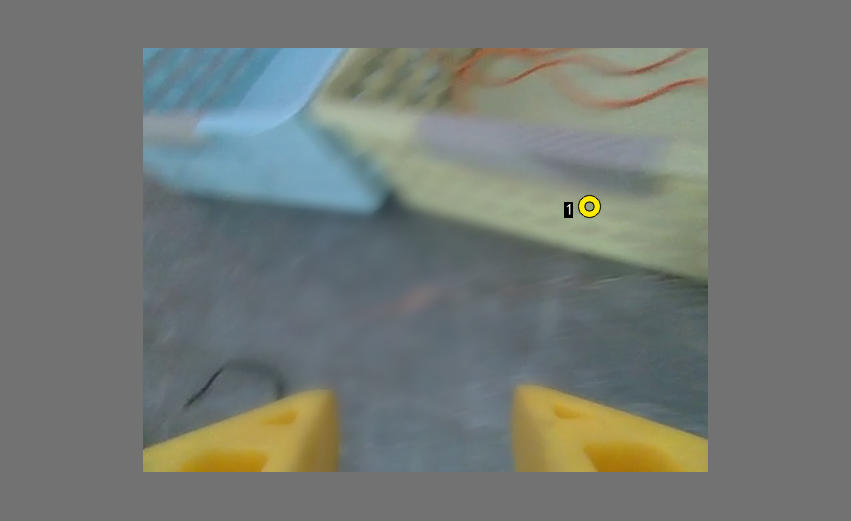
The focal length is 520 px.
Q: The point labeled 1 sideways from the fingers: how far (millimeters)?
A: 58 right
